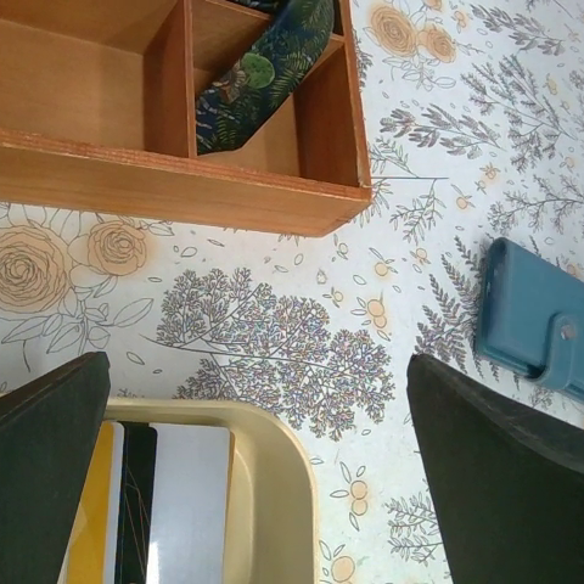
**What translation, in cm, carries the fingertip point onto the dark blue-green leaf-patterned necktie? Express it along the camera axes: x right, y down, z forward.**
(-1.0, -11.3, 10.1)

